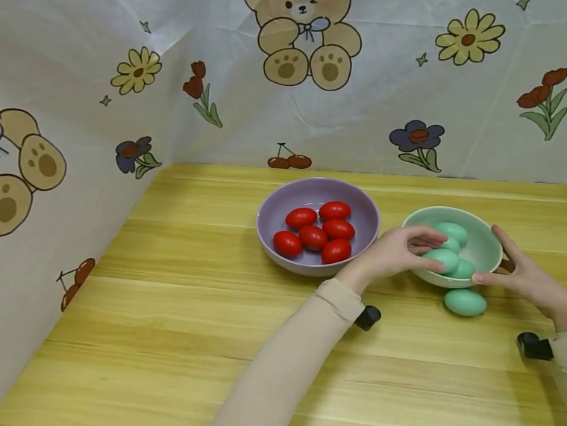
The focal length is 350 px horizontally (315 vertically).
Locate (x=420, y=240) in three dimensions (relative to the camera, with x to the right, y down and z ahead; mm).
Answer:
(205, 46, 514)

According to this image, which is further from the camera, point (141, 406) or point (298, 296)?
point (298, 296)

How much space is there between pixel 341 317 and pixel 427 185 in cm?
43.1

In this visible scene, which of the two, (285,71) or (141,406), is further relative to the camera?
(285,71)

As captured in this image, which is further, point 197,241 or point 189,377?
point 197,241

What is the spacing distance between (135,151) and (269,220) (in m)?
0.322

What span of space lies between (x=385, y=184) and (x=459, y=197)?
0.493ft

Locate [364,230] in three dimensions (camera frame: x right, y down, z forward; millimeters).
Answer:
(142, 34, 605)

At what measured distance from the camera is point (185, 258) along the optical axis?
0.659 meters

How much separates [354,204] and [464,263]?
0.203 meters

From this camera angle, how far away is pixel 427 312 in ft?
1.717

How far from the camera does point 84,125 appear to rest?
53.6 cm

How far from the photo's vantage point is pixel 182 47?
0.587 m

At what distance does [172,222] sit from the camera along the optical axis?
718mm

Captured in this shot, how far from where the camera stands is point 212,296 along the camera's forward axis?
59.8cm

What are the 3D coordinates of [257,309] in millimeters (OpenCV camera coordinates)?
(-40, 170, 574)

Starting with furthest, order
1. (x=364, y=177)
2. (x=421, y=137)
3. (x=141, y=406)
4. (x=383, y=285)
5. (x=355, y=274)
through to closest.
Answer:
(x=364, y=177)
(x=421, y=137)
(x=383, y=285)
(x=141, y=406)
(x=355, y=274)

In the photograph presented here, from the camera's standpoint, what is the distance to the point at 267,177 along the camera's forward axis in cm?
78.0

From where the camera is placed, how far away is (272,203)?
1.965 ft

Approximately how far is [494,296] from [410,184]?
0.292 metres

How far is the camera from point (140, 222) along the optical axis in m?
0.723

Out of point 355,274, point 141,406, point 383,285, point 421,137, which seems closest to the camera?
point 355,274

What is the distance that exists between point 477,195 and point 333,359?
0.449m
